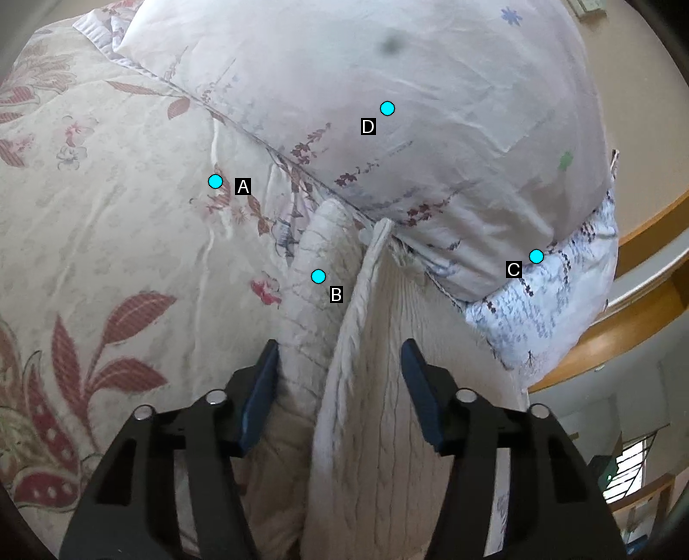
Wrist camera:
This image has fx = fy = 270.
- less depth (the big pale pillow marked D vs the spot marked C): the big pale pillow marked D
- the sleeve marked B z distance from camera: 13.0 cm
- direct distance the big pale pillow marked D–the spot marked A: 10.9 cm
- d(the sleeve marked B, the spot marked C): 34.3 cm
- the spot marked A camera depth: 13.0 cm
